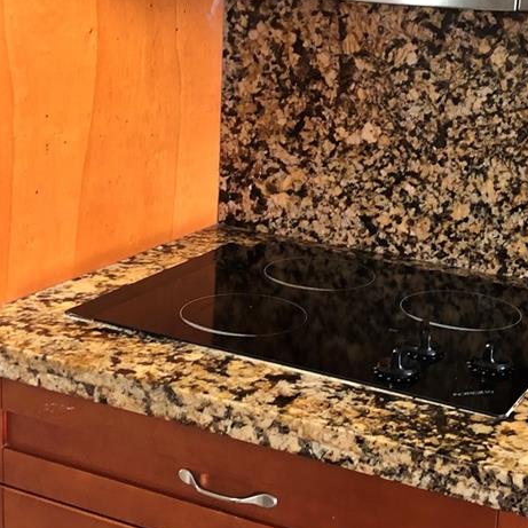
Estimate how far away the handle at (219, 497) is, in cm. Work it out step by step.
Endpoints: (177, 476), (277, 506)
True size: about 11.6 cm
Size in the image = sqrt((277 - 177)^2 + (506 - 476)^2) = 104 px
Focal length: about 1110 px
Depth = focal length * true size / size in the image = 1110 * 11.6 / 104 = 123.8 cm
